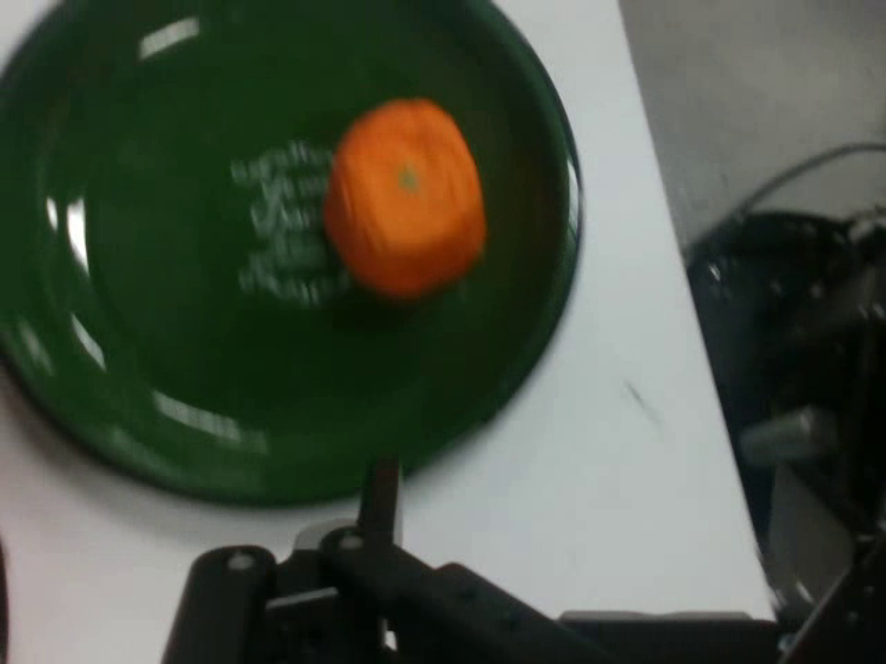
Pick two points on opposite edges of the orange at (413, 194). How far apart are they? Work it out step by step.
True size ~ 6.3 cm
Edge pixels: (328, 238), (475, 164)
Size in the image = sqrt((475 - 328)**2 + (238 - 164)**2) = 165 px
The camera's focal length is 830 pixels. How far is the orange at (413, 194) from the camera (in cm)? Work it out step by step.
Distance = focal length * true size / size in the image = 830 * 6.3 / 165 = 31.7 cm
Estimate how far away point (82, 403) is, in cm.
29.1
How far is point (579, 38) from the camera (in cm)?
38.7
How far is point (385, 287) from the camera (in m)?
0.32
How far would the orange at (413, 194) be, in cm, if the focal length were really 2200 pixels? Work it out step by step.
Distance = focal length * true size / size in the image = 2200 * 6.3 / 165 = 84.0 cm
